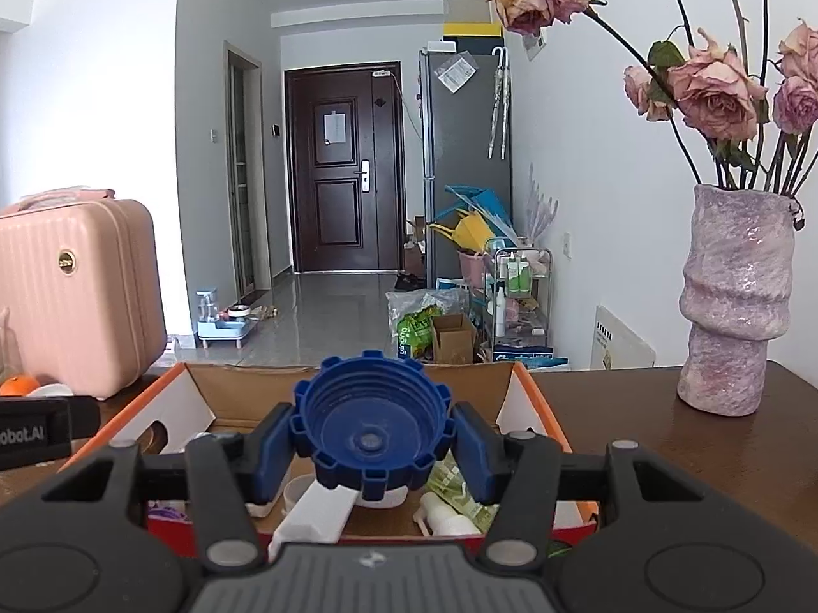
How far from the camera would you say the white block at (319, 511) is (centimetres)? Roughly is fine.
That's 21 cm.

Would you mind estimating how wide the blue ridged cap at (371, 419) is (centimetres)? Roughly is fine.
Around 5 cm, I'd say.

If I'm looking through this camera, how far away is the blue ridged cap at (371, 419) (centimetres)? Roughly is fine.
The blue ridged cap at (371, 419) sits about 14 cm away.

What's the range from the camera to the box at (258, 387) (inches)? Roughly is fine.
The box at (258, 387) sits about 17 in away.

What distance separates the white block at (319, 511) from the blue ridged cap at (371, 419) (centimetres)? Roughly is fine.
They're about 10 cm apart.

